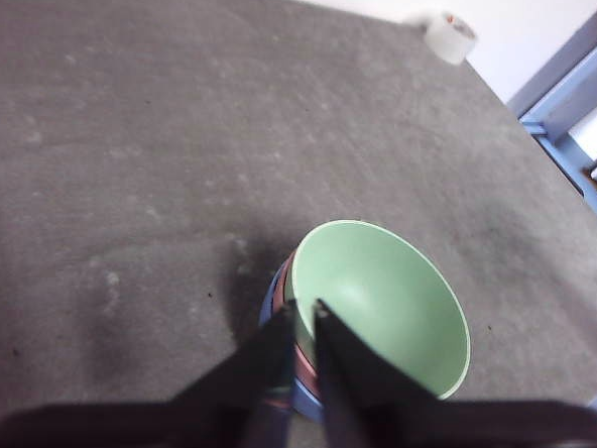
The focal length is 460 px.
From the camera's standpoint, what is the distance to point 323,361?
0.103 metres

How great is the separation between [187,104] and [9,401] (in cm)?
36.1

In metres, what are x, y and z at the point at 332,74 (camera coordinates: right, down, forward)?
(0.056, -0.248, 0.755)

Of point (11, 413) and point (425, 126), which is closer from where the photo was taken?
point (11, 413)

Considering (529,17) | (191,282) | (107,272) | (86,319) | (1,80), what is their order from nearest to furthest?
1. (86,319)
2. (107,272)
3. (191,282)
4. (1,80)
5. (529,17)

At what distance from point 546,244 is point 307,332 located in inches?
23.35

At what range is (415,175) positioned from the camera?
2.253 feet

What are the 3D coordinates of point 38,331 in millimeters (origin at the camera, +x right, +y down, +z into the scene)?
(-184, 76, 329)

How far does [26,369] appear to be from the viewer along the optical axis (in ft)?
1.023

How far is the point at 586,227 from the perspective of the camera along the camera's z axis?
33.13 inches

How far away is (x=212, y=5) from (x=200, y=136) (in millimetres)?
305

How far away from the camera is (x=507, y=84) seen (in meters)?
1.432

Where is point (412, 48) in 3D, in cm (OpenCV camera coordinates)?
(24.7, -37.8, 98.7)

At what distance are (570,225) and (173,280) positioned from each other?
2.377ft

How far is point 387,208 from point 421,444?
1.856ft

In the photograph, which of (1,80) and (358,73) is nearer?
(1,80)

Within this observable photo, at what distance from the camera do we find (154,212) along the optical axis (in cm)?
43.5

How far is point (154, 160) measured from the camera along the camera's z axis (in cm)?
47.3

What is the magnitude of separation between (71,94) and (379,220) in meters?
0.376

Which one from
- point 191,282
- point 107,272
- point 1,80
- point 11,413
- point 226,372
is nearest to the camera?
point 226,372

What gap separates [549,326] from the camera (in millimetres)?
609

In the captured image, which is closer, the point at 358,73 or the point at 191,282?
the point at 191,282

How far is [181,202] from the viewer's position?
0.456 metres
